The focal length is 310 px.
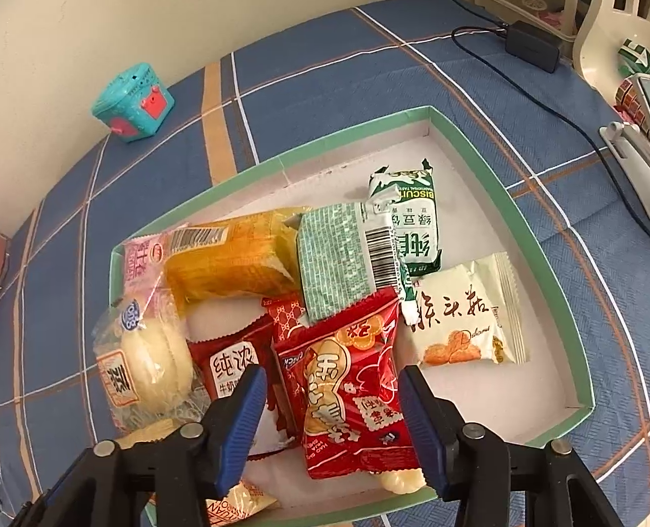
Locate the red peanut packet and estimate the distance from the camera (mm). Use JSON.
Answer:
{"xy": [349, 387], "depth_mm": 118}

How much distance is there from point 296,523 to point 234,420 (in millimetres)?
106

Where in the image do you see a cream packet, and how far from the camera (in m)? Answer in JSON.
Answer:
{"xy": [465, 322], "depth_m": 0.149}

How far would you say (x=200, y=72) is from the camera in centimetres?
37.2

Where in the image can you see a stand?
(638, 173)

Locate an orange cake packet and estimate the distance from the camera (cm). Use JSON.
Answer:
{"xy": [232, 261], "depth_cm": 16.8}

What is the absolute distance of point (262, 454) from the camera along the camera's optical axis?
0.479 feet

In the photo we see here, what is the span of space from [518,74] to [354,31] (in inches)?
8.20

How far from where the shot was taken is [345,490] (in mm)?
144

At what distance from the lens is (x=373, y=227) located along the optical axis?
14.5 cm

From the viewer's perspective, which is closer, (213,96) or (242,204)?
(242,204)

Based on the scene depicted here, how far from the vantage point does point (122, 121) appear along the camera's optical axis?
0.988 ft

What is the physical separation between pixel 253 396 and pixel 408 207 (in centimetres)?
13.2

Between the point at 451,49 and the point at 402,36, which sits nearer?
the point at 451,49

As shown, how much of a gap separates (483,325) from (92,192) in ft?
1.49

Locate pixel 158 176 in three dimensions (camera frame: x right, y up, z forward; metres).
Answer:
(-0.174, 0.095, 0.285)

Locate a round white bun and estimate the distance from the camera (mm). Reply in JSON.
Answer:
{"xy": [146, 373], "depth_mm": 131}

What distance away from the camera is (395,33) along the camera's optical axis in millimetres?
299

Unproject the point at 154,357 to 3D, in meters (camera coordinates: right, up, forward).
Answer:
(-0.088, -0.046, 0.137)

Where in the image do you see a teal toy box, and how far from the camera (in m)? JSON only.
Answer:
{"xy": [134, 102], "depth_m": 0.285}

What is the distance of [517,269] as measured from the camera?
16.4 cm

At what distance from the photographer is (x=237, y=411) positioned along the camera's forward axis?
0.08 m

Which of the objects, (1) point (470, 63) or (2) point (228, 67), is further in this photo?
(2) point (228, 67)
